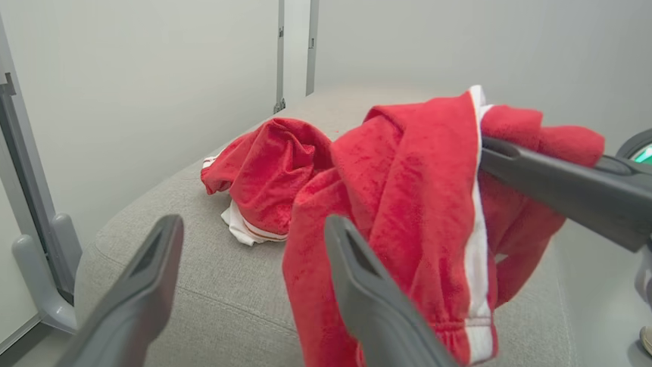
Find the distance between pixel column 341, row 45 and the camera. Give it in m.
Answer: 1.380
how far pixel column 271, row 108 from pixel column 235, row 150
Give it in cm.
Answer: 111.8
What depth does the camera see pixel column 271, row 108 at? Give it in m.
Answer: 1.484
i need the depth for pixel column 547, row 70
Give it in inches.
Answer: 48.2
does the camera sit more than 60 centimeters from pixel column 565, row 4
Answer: Yes.
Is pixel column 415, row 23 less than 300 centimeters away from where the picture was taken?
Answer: Yes.
